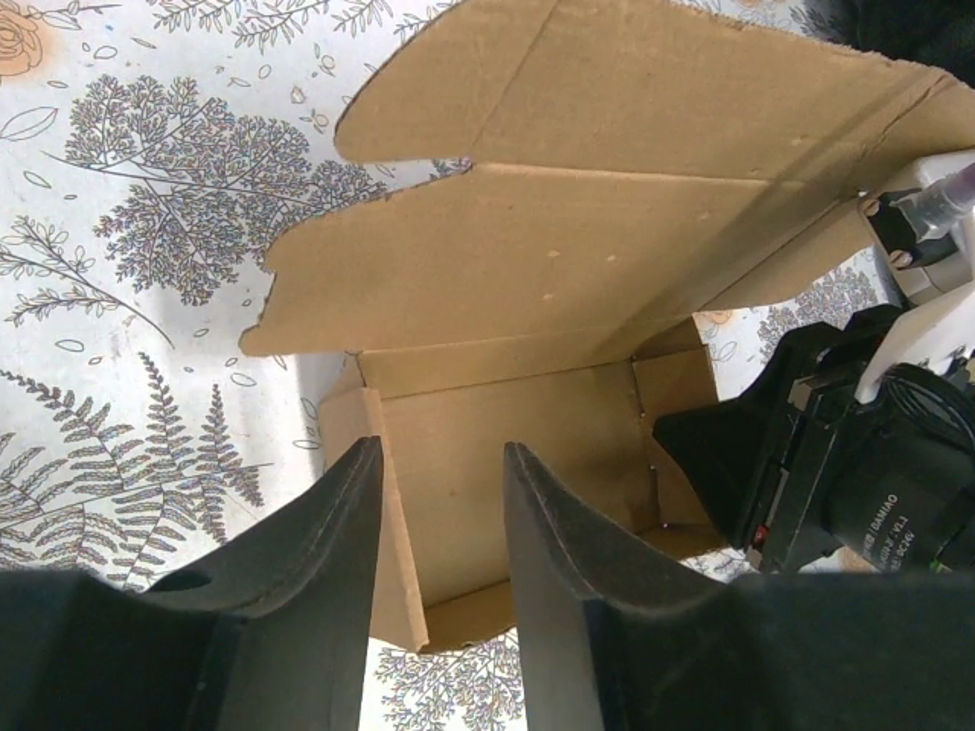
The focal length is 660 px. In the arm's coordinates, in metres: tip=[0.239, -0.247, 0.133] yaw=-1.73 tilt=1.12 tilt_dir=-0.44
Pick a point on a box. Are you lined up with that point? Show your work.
Box: pixel (678, 136)
Going straight down, the gripper lands at: (289, 467)
Offset right in the image ~ 0.044 m
Offset up in the image ~ 0.075 m
Image right, in the arm's axes = (cos(yaw), sin(yaw)) = (cos(-1.73), sin(-1.73)) = (-0.159, -0.987)
Image up, in the arm's axes = (-sin(yaw), cos(yaw)) = (0.987, -0.159)
Move = offset right * image right + offset up * image up = 0.044 * (-0.159, -0.987) + 0.075 * (0.987, -0.159) = (0.067, -0.055) m
Goal = tip + move = (0.239, -0.247) + (0.067, -0.055) = (0.306, -0.302) m
Distance to move = sqrt(0.067**2 + (-0.055)**2) = 0.087 m
Lined up (within 0.02 m)? 0.087 >= 0.02, so no
